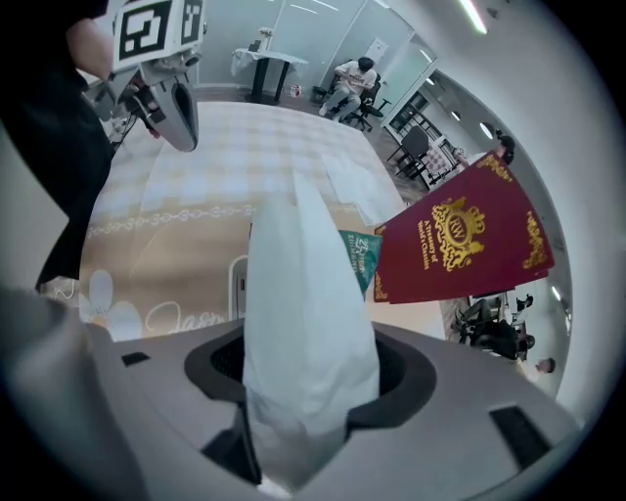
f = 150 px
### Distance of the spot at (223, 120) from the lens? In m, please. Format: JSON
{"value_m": 0.272}

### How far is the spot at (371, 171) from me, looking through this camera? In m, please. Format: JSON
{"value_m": 0.421}

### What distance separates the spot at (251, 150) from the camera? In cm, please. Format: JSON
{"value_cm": 27.2}

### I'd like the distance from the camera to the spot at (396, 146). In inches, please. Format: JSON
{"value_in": 113.7}

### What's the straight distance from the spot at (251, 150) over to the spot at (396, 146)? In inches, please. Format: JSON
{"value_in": 161.0}

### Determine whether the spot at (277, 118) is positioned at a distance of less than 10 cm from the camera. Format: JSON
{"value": false}

